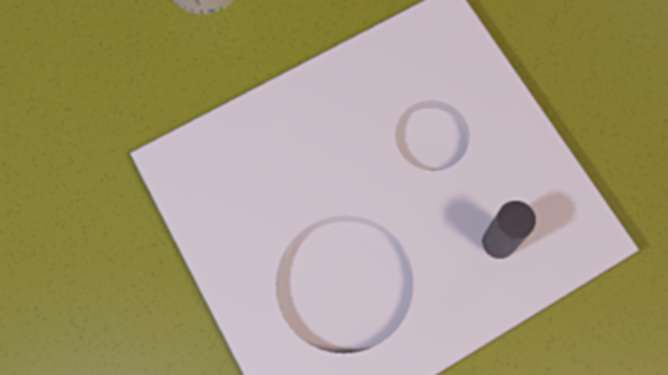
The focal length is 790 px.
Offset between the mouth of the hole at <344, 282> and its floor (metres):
0.010
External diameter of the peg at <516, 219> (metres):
0.013
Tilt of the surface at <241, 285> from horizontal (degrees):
0
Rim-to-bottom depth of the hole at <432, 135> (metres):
0.009
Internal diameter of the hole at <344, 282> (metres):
0.052
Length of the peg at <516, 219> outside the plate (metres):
0.038
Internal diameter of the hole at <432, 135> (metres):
0.030
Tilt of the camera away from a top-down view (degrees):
16
